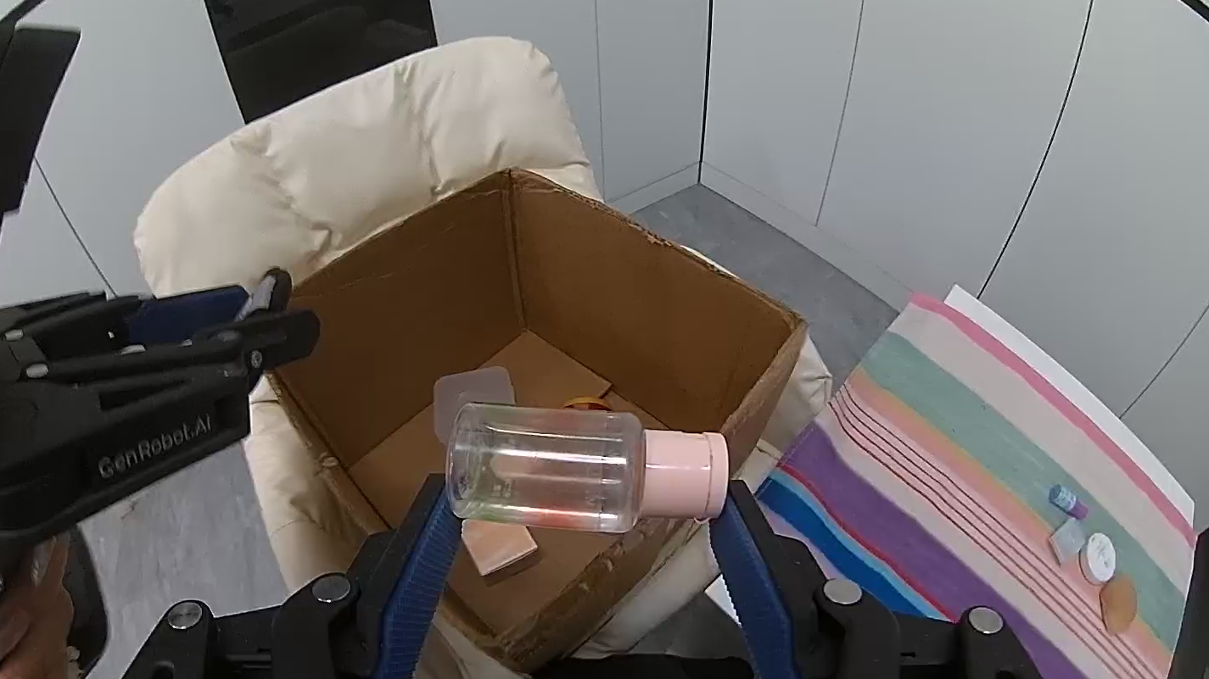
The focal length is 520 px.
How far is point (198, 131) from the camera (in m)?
0.623
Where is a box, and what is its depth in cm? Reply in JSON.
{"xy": [524, 275], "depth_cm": 52.6}
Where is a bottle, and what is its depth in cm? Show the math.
Position in the image: (534, 467)
Edges: (447, 461), (727, 480)
Size in pixels = √((727 − 447)² + (480 − 461)²) = 281 px
Real size ≈ 6.1 cm
Distance = focal length × real size / size in pixels = 520 × 6.1 / 281 = 11.3 cm
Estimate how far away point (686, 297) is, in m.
0.381
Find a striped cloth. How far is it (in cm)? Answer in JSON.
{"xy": [915, 486], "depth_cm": 40.1}
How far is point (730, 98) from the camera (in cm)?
123.8
